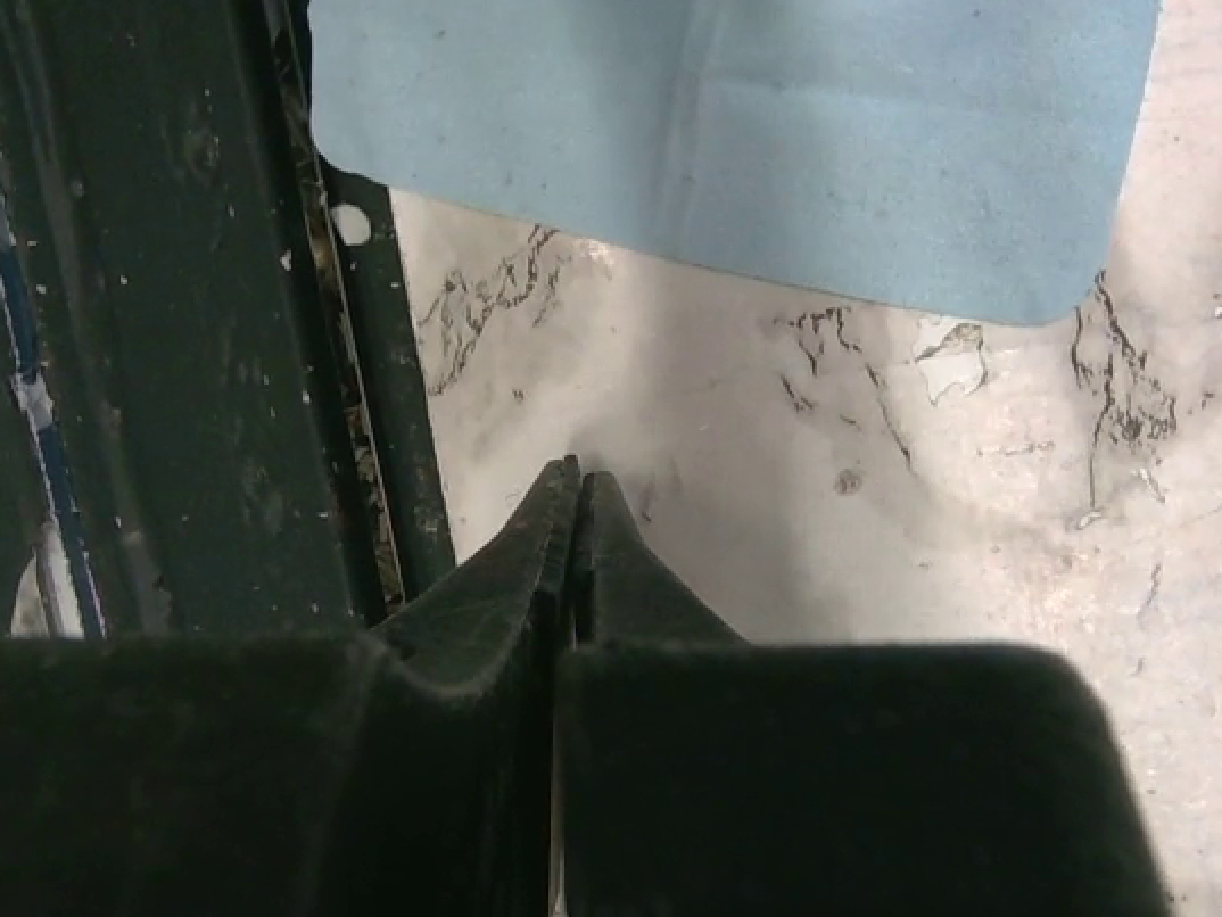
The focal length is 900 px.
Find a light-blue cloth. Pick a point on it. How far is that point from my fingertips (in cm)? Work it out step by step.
Where the fingertips would meet: pixel (590, 496), depth ≈ 14.9 cm
Light-blue cloth: pixel (838, 60), depth ≈ 13.5 cm
Forward = object depth - fingertip depth = 13.5 - 14.9 = -1.4 cm
Right of the fingertips ≈ 3.8 cm
Down from the fingertips ≈ -6.8 cm
Distance = sqrt(forward^2 + right^2 + down^2) = sqrt((-1.4)^2 + 3.8^2 + (-6.8)^2) = 7.9 cm
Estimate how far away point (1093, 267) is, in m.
0.13
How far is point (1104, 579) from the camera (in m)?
0.14
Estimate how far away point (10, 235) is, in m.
0.17
